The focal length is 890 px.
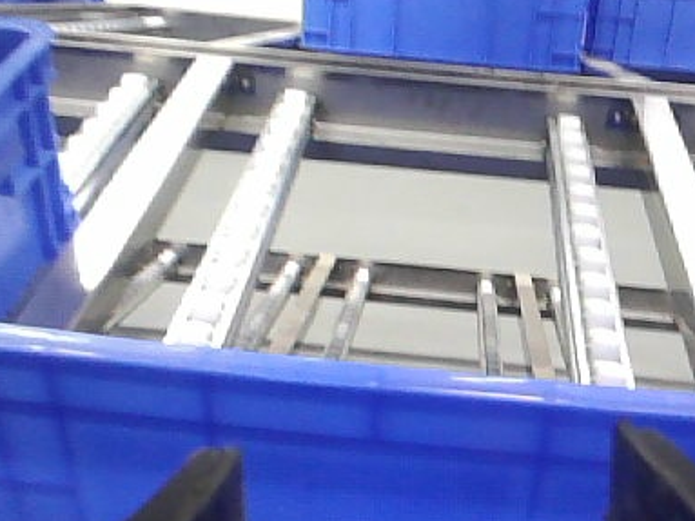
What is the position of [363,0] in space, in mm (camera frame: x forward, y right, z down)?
(1357, 25, -393)

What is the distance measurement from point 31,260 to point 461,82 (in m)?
0.536

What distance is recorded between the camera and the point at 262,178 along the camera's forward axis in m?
0.849

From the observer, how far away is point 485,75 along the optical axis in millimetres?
1015

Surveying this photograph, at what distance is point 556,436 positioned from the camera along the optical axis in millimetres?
361

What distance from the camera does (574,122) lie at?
0.985 meters

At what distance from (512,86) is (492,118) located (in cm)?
4.3

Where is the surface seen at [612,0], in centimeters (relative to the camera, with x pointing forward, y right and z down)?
(164.9, 49.6, -48.6)

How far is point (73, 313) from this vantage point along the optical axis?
0.618 m

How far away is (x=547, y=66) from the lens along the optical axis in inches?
53.44

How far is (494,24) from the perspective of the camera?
134.6cm

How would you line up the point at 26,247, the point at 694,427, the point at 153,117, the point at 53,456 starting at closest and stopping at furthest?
the point at 694,427
the point at 53,456
the point at 26,247
the point at 153,117

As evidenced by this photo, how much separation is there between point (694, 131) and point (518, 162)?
0.653 ft

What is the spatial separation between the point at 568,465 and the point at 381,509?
0.086 meters

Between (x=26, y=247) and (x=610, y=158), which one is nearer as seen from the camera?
(x=26, y=247)

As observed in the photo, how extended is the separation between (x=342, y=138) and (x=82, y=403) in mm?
675

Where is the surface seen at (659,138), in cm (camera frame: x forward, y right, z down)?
(91.4, 32.5, -12.7)

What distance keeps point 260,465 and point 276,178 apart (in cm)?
49.2

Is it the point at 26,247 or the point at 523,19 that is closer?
the point at 26,247

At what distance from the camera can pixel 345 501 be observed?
0.398 metres

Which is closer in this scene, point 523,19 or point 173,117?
point 173,117

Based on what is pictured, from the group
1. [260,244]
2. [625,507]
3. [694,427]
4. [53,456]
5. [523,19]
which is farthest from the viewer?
[523,19]

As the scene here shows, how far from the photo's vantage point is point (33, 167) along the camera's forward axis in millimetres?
636
